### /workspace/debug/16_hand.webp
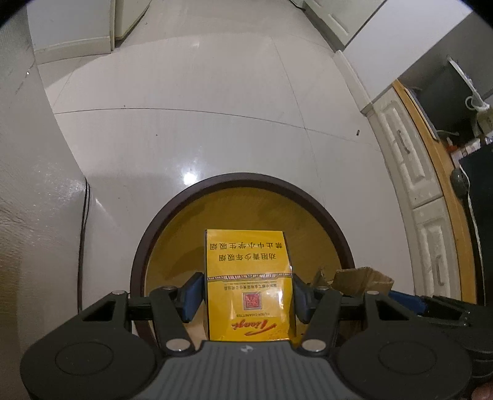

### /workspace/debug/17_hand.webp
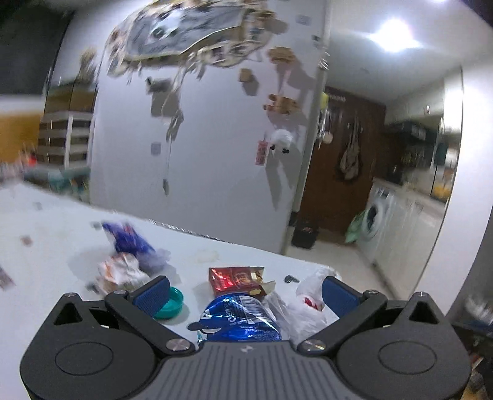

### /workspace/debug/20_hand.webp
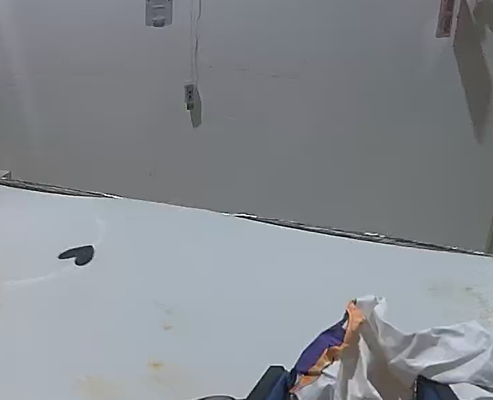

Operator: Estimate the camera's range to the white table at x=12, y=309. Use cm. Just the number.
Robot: 29.9
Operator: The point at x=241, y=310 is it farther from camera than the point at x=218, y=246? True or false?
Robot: False.
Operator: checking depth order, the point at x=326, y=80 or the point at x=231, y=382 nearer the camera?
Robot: point at x=231, y=382
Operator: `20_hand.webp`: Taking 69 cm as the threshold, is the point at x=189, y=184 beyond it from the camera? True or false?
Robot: True.
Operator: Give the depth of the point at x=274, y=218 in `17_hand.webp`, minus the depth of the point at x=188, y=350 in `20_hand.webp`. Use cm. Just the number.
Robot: 73.1
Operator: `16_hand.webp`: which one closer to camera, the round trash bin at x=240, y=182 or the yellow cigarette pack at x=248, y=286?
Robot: yellow cigarette pack
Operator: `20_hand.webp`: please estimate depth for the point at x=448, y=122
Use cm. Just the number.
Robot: 83.0
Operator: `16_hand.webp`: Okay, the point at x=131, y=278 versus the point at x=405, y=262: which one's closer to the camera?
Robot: point at x=131, y=278
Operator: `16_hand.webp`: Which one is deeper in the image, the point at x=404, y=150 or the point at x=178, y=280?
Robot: point at x=404, y=150
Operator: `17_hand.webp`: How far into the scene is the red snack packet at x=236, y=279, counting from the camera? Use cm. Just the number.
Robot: 32.7
